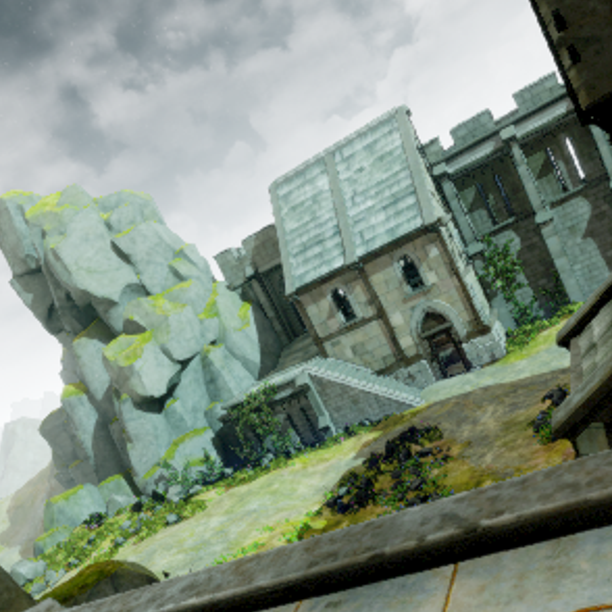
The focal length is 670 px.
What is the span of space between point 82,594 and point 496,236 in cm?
2920

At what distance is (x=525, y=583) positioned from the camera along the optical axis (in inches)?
148

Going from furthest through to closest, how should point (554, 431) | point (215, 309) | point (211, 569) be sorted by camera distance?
point (215, 309)
point (554, 431)
point (211, 569)

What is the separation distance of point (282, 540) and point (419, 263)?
16.7 metres

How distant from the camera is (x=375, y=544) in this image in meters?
4.67

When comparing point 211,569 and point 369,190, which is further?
point 369,190

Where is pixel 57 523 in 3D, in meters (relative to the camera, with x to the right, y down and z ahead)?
(-13.69, 12.01, 35.27)

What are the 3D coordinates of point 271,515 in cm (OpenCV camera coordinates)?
(-136, 825, 2527)

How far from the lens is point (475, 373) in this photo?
1286 inches

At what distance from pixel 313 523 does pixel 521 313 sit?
19.3 m

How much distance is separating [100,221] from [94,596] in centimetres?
3161

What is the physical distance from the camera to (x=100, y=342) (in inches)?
1630

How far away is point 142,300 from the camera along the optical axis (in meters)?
38.7

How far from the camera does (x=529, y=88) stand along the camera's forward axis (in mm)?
37753

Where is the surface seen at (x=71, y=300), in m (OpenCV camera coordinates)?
(-14.74, -0.14, 42.17)

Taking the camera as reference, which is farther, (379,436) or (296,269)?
(296,269)

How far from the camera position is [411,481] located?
22.6 meters

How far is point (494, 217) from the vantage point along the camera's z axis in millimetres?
36287

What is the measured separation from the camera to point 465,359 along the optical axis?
3342 cm

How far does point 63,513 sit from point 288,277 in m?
17.8

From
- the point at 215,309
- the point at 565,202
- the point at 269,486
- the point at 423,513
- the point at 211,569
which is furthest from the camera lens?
the point at 215,309

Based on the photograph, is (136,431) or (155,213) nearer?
(136,431)

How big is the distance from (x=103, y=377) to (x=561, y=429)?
121 feet
